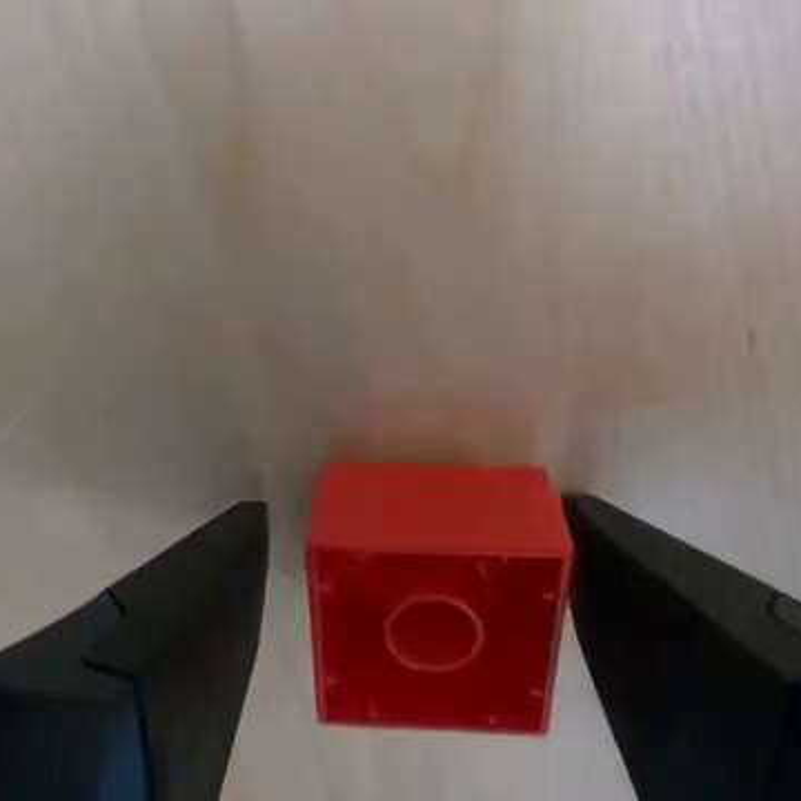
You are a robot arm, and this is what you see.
Along the viewing direction, how far away is the small red cube at <437, 595> (cm)? Answer: Approximately 8.6 centimeters.
Would you mind estimating how wide the small red cube at <437, 595> is (cm)? Answer: Approximately 3.0 centimeters.
